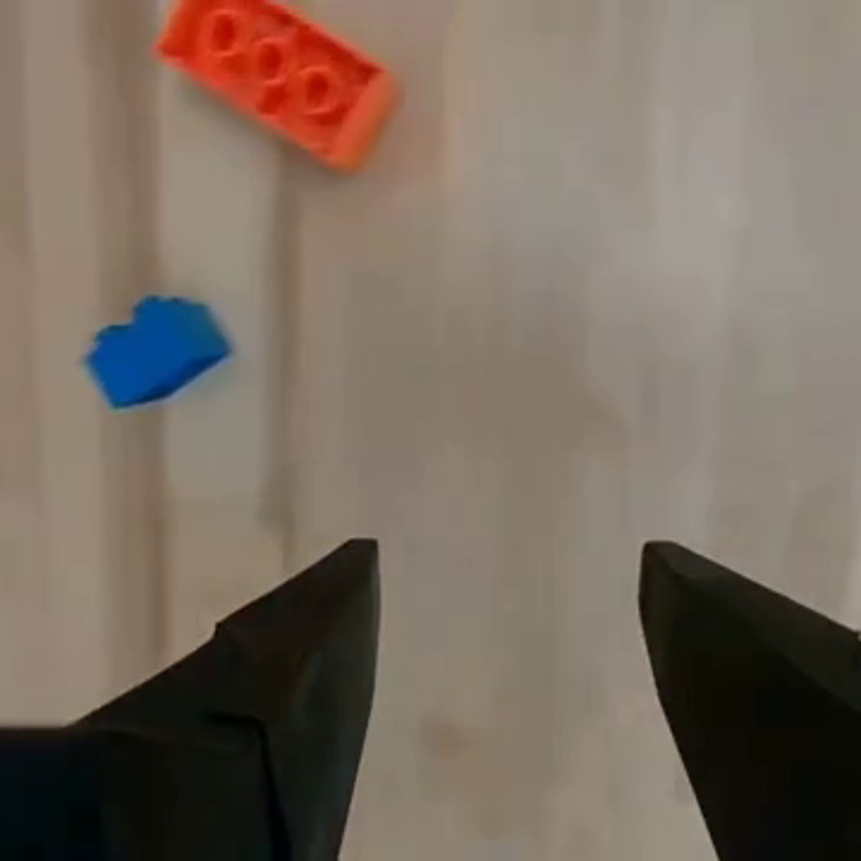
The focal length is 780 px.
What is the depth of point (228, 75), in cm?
23.2
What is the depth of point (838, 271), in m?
0.240
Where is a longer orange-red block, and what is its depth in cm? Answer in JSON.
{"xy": [245, 46], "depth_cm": 22.7}
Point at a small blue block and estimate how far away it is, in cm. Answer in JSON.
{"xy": [149, 355], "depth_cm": 23.4}
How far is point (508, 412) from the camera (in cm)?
25.8
